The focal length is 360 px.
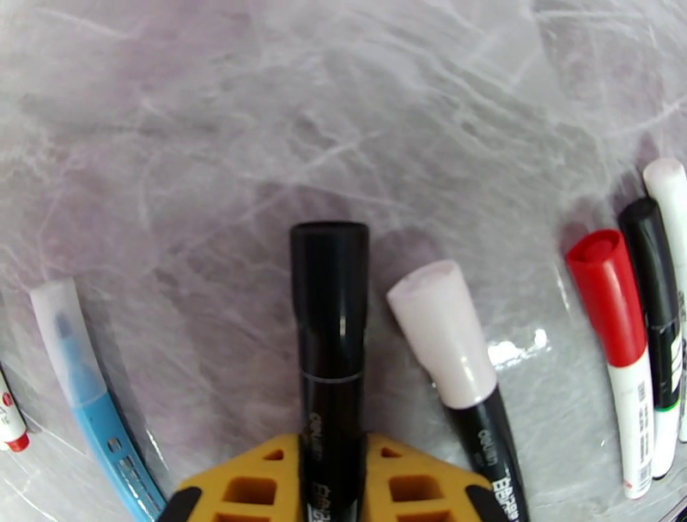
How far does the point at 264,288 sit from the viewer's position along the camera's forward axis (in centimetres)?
8.3

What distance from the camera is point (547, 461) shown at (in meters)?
0.096

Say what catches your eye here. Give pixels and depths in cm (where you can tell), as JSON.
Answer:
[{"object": "white pen", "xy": [670, 189]}, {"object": "white-capped pen", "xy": [485, 438], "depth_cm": 7.7}, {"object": "red-capped pen", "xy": [620, 343], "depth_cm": 7.3}, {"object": "black pen", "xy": [330, 378], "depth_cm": 7.2}, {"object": "blue pen", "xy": [107, 429], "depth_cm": 8.3}, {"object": "red-tipped pen", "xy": [9, 421]}]

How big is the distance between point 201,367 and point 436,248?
6.7 cm

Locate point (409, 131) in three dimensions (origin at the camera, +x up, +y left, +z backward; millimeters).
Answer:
(31, -17, -75)

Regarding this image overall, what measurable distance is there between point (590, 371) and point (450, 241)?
0.068m

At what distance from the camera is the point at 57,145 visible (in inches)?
2.95

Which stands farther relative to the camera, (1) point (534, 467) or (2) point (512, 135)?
(1) point (534, 467)

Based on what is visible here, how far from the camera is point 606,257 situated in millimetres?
67

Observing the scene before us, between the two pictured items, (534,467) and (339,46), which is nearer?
(339,46)

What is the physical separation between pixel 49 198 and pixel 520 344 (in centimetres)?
14.2

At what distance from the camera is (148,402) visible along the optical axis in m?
0.092

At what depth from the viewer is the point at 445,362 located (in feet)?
0.243

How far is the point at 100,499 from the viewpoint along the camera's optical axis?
0.347 feet

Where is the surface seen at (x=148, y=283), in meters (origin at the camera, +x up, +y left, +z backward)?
(-0.003, 0.048, -0.083)

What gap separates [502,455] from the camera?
78 millimetres

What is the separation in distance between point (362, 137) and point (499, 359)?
2.60 inches
